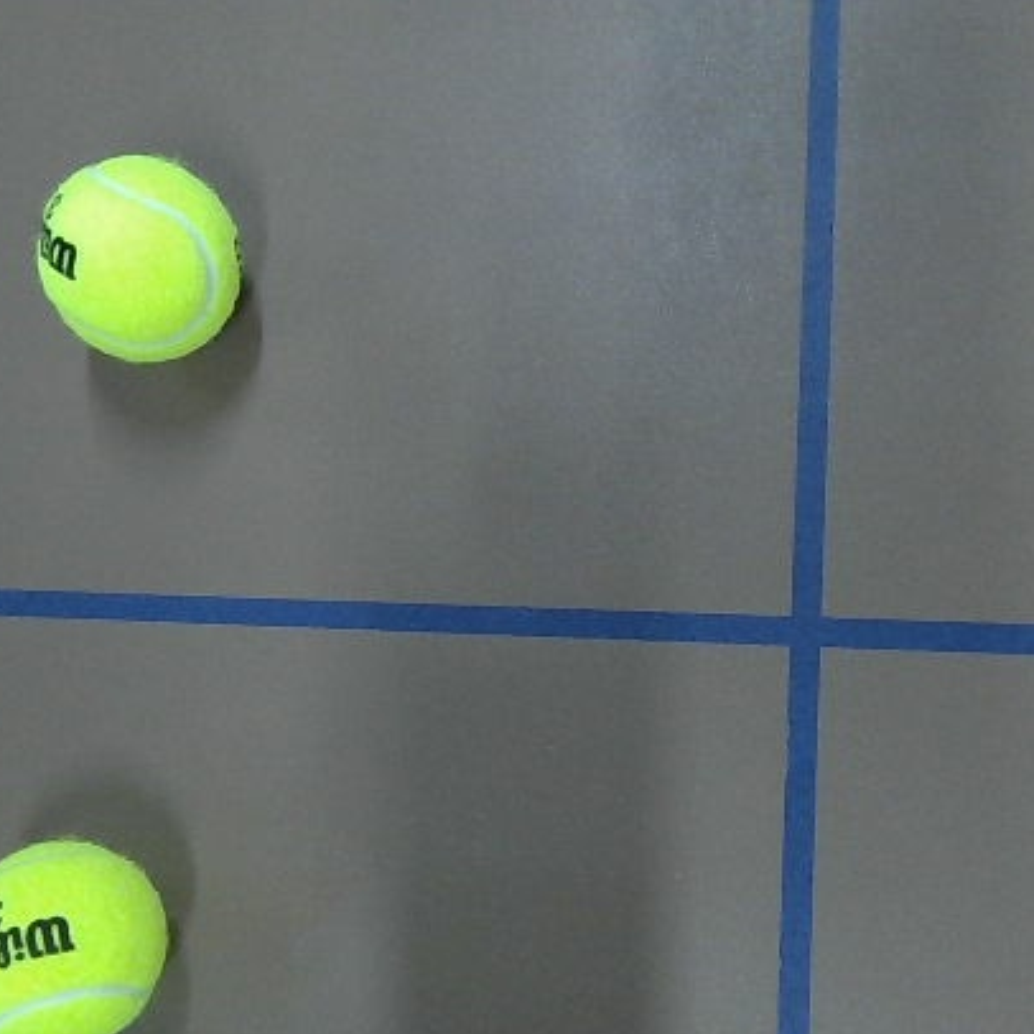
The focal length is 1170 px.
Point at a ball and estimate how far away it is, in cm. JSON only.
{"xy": [138, 255], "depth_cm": 38.1}
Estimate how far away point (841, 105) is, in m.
0.414
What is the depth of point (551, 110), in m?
0.430
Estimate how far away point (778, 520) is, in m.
0.401
